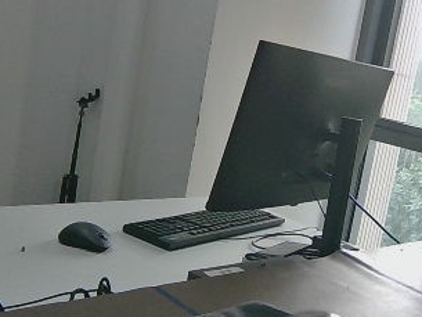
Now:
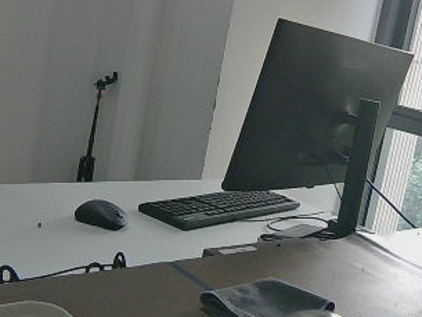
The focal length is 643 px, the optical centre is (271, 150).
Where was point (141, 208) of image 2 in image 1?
[126, 229]
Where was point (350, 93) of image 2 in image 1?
[332, 111]
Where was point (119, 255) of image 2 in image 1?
[104, 280]
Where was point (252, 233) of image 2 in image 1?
[237, 252]
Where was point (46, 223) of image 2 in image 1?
[29, 247]
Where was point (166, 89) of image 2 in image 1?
[149, 106]
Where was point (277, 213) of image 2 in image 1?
[262, 230]
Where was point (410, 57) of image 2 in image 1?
[390, 73]
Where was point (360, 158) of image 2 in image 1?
[343, 175]
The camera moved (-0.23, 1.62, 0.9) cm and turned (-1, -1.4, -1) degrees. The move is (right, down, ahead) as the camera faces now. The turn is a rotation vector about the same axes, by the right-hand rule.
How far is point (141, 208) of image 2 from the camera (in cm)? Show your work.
Same point in image 1: (126, 229)
Lens distortion: small
Corrected for the turn = (126, 229) rotated by (1, 1.4, 1) degrees = (141, 215)
Disparity in y = 215 - 208 = 7 px, too small to triangulate
Depth by eye ~ 141.0 cm
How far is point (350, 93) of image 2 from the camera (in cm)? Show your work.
Same point in image 1: (332, 111)
Lens distortion: small
Corrected for the turn = (332, 111) rotated by (1, 1.4, 1) degrees = (349, 101)
Disparity in y = 101 - 93 = 8 px, too small to triangulate
Depth by eye ~ 133.3 cm
